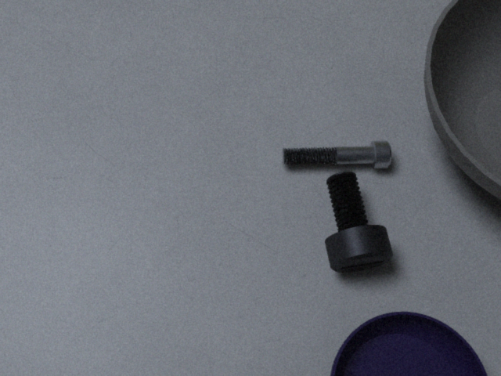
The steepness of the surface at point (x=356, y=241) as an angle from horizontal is 15 deg.
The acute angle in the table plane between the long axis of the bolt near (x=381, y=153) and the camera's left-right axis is 1 deg.
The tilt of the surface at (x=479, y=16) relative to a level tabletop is 64 deg.
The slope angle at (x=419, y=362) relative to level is 0 deg.
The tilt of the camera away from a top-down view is 22 deg.
